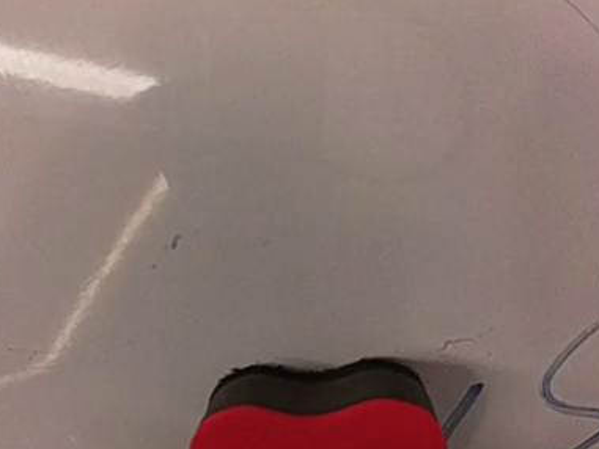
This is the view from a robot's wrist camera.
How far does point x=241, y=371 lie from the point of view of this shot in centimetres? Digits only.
9
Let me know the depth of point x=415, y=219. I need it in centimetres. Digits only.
8
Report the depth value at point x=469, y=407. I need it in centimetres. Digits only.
9
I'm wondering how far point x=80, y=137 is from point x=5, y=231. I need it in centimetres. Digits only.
2
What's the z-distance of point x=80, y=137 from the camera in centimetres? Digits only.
8
